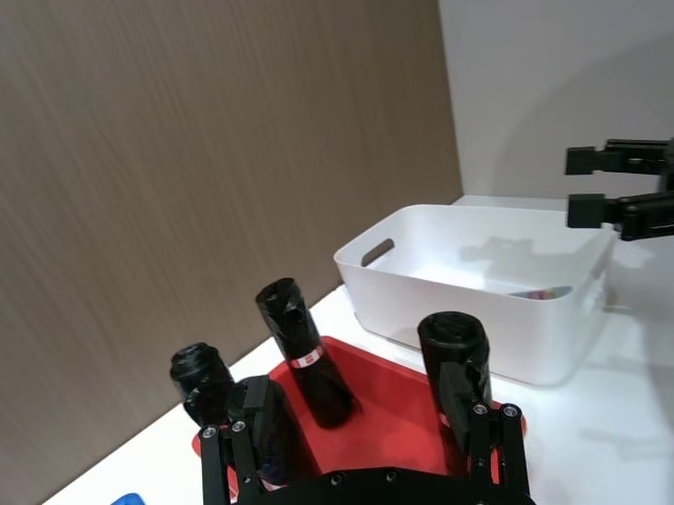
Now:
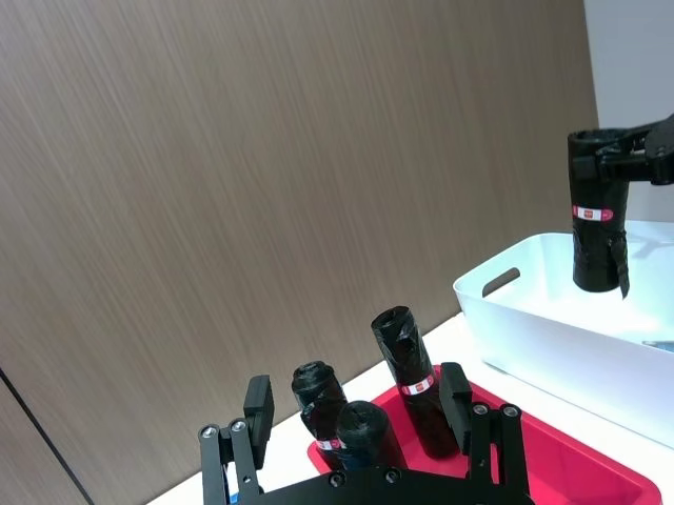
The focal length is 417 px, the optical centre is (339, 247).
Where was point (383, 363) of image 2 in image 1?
[271, 340]
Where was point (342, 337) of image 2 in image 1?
[222, 318]
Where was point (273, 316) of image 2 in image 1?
[141, 301]
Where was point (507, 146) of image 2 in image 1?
[378, 122]
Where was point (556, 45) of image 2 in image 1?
[419, 28]
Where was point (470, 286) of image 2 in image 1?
[350, 257]
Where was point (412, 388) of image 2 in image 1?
[301, 361]
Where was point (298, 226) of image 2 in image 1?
[166, 199]
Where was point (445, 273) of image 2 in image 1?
[325, 246]
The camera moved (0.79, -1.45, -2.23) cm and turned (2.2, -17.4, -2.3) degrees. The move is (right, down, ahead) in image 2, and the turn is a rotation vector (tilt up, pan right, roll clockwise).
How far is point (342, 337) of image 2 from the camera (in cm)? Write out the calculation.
Match in image 1: (222, 318)
Lens distortion: small
Without the rotation = (222, 318) rotated by (-2.2, 17.4, 2.3) degrees = (348, 330)
Disparity in y = 330 − 337 = -7 px, too small to triangulate
Estimated depth ≈ 60.9 cm
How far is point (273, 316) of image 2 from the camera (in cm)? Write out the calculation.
Match in image 1: (141, 301)
Lens distortion: small
Without the rotation = (141, 301) rotated by (-2.2, 17.4, 2.3) degrees = (278, 307)
Disparity in y = 307 − 316 = -9 px, too small to triangulate
Estimated depth ≈ 55.8 cm
